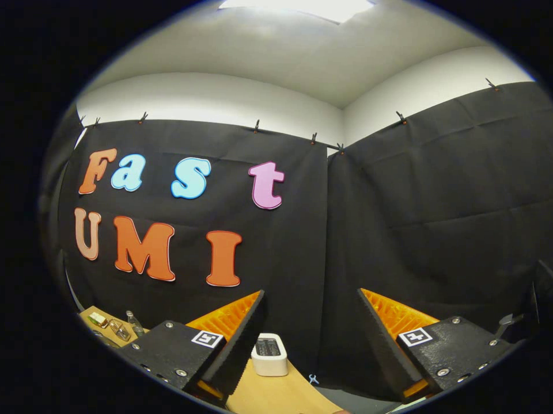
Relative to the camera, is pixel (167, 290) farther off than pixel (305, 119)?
nope
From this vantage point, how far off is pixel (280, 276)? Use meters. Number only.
0.731
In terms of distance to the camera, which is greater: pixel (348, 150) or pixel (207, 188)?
pixel (348, 150)
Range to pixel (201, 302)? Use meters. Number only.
0.663
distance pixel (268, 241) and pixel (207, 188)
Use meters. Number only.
0.361
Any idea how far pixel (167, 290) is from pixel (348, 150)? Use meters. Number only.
1.217
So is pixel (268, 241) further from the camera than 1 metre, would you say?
nope
